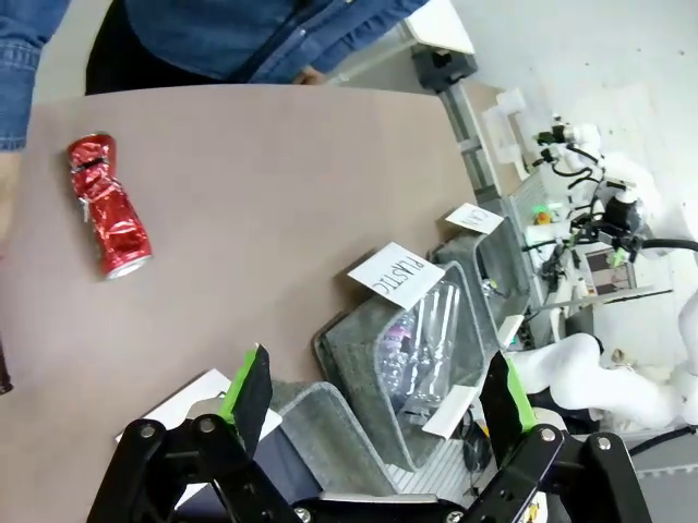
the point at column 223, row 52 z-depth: 0.49 meters
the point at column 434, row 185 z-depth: 0.84 meters
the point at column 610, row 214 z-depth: 0.65 meters
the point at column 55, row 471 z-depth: 0.25 meters
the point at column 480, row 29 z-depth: 2.96 meters
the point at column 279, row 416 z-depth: 0.34 meters
